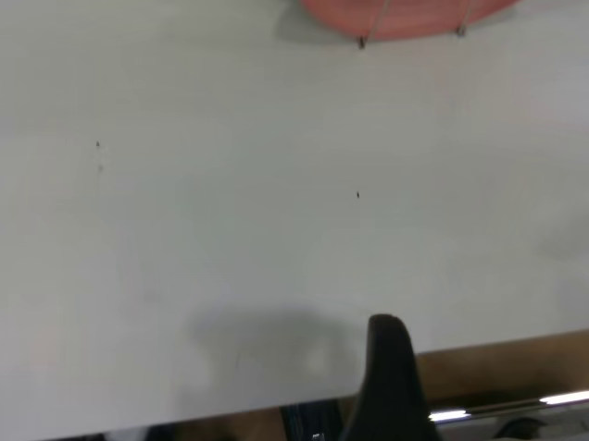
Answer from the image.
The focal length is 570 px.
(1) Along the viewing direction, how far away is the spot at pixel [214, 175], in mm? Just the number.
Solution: 470
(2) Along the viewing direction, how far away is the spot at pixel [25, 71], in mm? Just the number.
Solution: 481
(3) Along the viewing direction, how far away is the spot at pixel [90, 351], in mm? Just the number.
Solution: 451
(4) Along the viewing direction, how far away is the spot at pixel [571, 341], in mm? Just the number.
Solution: 458
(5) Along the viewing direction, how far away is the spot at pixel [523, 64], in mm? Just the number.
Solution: 482
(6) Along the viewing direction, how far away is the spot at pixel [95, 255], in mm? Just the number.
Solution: 461
